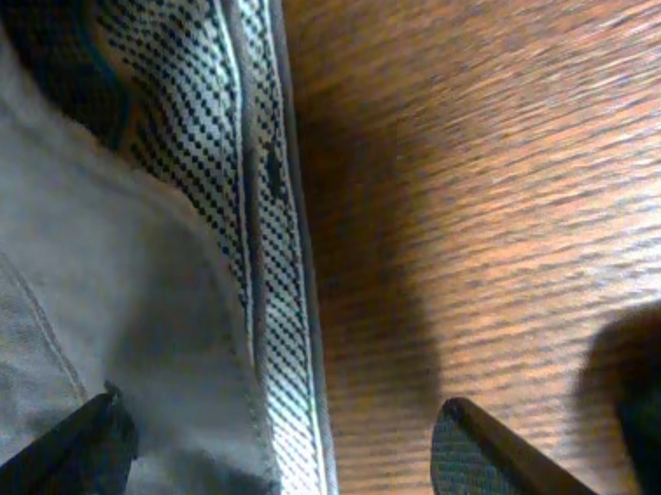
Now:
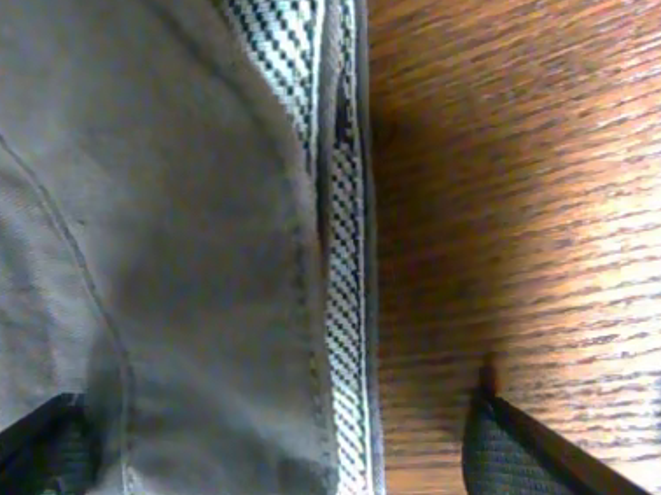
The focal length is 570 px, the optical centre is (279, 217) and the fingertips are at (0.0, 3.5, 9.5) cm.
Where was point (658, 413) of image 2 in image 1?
[566, 432]
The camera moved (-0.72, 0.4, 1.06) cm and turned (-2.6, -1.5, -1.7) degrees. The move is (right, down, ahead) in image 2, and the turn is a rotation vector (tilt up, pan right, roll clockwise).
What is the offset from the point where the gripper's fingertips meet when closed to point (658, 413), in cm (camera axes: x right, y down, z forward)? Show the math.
Same point in image 1: (566, 432)
Lens distortion: small
Corrected for the turn = (566, 432) rotated by (2.6, 1.5, 1.7) degrees = (574, 414)
Disparity in x = 574 - 658 = -84 px
Pixels from centre = 574 - 279 = 295 px
Depth = (focal length · move right - pixels from centre · move ahead) / disparity = (570 · (-0.72) - 295 · 1.06) / (-84) = (-410.4 - 312.7) / (-84) = -723.1 / (-84) = 8.6 cm
Right of the camera = (x - centre x) · depth / focal length = (658 - 279) · 8.6 / 570 = 5.7 cm
Down from the camera = (y - centre y) · depth / focal length = (413 - 217) · 8.6 / 570 = 3.0 cm
Offset = (right, down, depth) - fingertips = (5.7, 3.0, 8.6) - (0.0, 3.5, 9.5) = (5.7, -0.5, -0.9) cm
Between the fingers? no
